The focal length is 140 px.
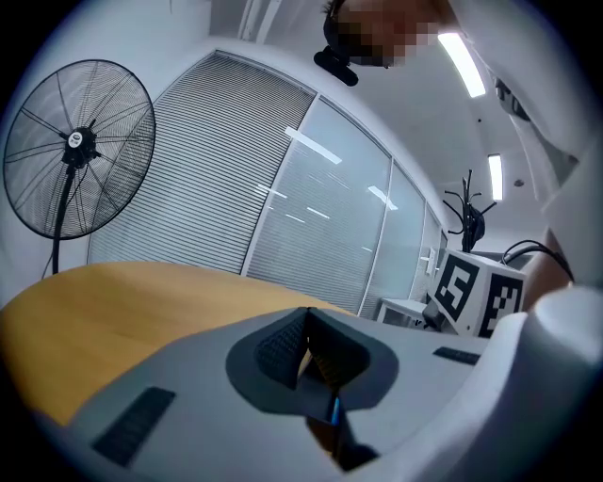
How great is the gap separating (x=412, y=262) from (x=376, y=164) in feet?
4.473

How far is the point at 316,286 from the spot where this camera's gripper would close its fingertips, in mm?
950

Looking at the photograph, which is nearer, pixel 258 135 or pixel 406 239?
pixel 258 135

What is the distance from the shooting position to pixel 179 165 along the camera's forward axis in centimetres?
61.4

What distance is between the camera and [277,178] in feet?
2.828

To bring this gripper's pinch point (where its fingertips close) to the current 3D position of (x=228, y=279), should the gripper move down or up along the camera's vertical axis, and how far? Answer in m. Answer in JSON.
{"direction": "down", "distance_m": 0.130}

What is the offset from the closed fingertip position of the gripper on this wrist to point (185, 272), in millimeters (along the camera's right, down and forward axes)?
(-459, 77, 338)

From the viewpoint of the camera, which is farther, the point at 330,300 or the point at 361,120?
the point at 361,120

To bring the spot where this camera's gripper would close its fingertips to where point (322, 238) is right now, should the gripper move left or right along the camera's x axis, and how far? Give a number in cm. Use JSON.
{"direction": "right", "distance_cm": 13.6}

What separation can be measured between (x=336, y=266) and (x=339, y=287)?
0.605ft

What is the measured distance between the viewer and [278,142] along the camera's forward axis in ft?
2.811

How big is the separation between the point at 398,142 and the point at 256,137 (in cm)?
185.2

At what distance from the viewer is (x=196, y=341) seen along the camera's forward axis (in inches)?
2.21

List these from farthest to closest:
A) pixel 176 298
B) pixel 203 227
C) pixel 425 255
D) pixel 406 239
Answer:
pixel 425 255
pixel 406 239
pixel 203 227
pixel 176 298

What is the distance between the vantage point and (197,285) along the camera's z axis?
0.399 m

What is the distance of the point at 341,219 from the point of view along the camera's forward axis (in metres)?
1.083

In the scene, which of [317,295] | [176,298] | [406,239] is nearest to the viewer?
[176,298]

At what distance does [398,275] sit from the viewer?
148.6 centimetres

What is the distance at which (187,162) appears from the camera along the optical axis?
0.635 m

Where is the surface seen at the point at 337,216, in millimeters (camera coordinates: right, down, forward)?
(270, -168, 1068)

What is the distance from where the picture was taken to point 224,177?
2.417 feet

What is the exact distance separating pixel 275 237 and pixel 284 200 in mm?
241

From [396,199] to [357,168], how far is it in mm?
660

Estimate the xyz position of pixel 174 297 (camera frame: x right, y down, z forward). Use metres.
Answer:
(-0.326, 0.149, 0.275)

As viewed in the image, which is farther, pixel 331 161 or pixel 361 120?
pixel 361 120

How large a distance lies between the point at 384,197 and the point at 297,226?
3.377 ft

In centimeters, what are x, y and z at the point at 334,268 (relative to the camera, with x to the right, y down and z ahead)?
(24.2, 23.3, 107.1)
